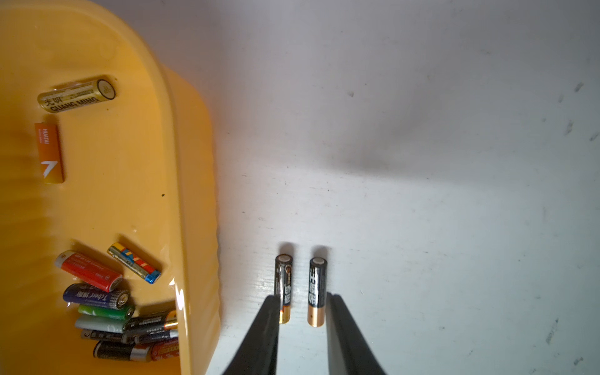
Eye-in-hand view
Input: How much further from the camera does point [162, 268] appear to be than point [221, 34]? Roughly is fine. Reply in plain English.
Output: The extra depth of point [162, 268] over point [221, 34] is 27 mm.
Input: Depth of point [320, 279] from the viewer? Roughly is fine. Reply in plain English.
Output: The depth of point [320, 279] is 157 mm.
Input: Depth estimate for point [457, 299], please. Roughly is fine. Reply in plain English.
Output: The z-distance from the camera to point [457, 299] is 165 mm.
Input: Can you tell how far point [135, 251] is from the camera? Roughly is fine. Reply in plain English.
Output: From the lens, point [135, 251] is about 174 mm away.
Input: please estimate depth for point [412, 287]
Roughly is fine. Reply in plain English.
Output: The camera sees point [412, 287] at a depth of 166 mm.
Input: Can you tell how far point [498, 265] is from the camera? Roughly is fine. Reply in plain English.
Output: Relative to the camera, point [498, 265] sits at a depth of 159 mm.
